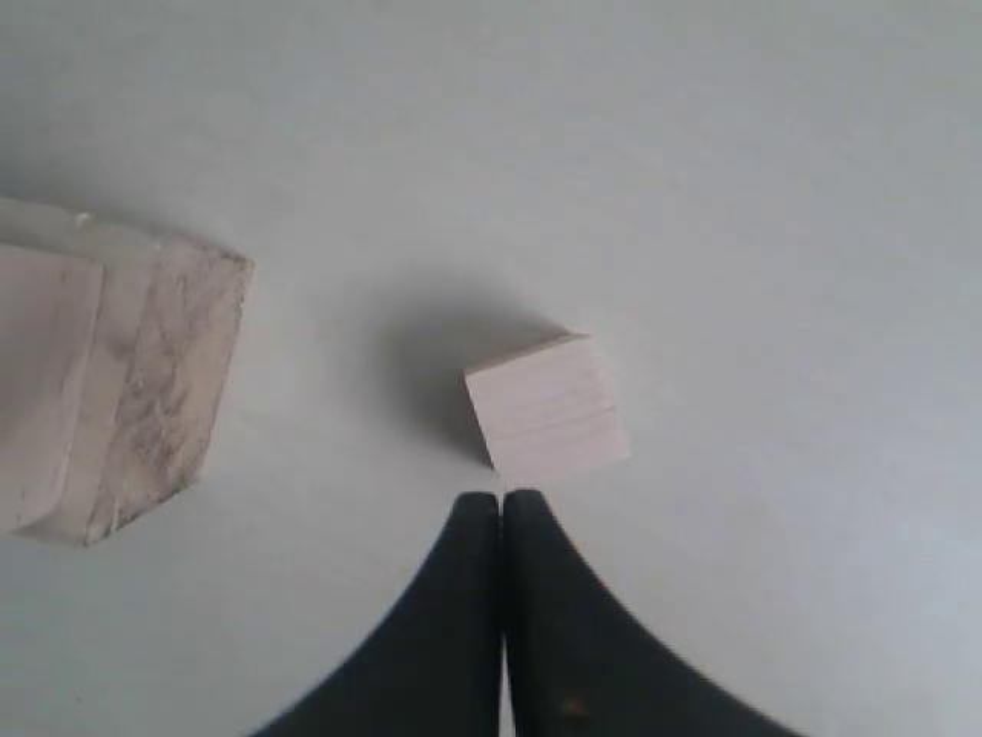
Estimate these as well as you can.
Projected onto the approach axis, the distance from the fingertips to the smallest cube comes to 10.0 cm.
